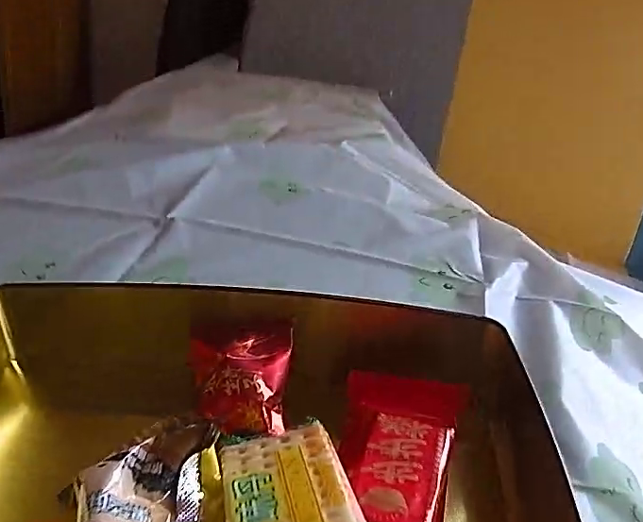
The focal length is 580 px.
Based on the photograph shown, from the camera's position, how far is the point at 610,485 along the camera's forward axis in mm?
273

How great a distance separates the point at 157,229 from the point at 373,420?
24.3 cm

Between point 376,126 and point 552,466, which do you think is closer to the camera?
point 552,466

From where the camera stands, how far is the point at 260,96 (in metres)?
0.796

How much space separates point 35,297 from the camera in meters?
0.281

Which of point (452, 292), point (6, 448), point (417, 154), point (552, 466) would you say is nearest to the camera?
point (552, 466)

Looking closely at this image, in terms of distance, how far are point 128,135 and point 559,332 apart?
0.478m

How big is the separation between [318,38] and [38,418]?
0.864 m

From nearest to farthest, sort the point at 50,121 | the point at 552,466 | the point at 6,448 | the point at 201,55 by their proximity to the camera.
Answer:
1. the point at 552,466
2. the point at 6,448
3. the point at 201,55
4. the point at 50,121

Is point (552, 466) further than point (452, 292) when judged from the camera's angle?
No

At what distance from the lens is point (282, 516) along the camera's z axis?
0.192 meters

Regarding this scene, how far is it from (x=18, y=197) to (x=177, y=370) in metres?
0.279

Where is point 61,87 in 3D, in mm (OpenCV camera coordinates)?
(-598, -453, 1265)

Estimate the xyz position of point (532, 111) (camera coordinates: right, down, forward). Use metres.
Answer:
(0.351, -0.269, 0.924)

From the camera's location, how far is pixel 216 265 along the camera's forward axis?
1.307 ft

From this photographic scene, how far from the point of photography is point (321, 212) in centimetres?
48.2

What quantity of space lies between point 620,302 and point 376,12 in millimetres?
689

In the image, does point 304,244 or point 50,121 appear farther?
point 50,121

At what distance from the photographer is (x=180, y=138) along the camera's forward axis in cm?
60.8

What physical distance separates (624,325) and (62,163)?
0.518 m

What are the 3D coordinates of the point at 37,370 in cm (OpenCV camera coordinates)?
(-15.8, 5.5, 29.3)

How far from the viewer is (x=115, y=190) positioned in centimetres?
47.9

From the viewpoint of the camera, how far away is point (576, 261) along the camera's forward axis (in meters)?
0.917
